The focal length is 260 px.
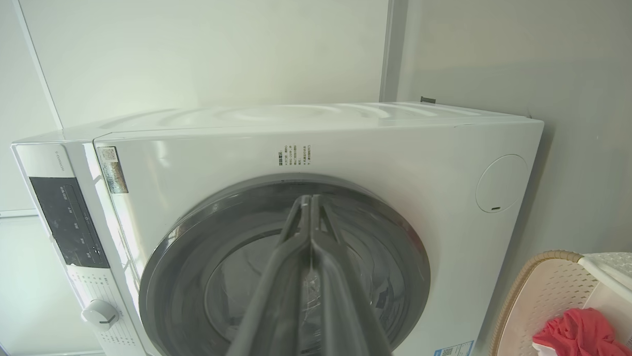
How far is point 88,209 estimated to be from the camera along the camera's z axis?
1.292ft

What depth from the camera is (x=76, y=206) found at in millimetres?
395

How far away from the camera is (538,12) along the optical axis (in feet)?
1.579

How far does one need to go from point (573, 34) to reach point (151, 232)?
763 millimetres

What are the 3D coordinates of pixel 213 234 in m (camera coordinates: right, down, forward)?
(-0.156, 0.085, 0.385)

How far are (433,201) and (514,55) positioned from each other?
38.0 centimetres

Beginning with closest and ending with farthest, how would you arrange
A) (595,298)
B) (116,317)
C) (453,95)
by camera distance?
(595,298) < (116,317) < (453,95)

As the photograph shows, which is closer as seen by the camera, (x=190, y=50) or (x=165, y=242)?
(x=165, y=242)

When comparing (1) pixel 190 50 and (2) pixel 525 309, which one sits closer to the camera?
(2) pixel 525 309

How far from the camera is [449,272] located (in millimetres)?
502

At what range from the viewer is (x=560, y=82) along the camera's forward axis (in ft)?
1.451

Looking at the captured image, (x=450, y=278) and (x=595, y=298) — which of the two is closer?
(x=595, y=298)

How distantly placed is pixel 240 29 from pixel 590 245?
1.038 m

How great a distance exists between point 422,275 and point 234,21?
91.9 cm

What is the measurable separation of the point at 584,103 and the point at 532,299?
33.3 cm

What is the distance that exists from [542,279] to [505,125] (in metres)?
0.250

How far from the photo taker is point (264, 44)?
896mm

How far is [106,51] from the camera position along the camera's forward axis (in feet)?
2.735

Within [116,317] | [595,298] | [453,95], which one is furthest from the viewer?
[453,95]

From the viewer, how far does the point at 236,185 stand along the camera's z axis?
384 millimetres

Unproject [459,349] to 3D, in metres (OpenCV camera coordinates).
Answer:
(0.361, 0.430, 0.591)

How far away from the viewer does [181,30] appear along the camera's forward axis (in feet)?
2.783

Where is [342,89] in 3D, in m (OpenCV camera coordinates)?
(0.100, -0.332, 0.985)
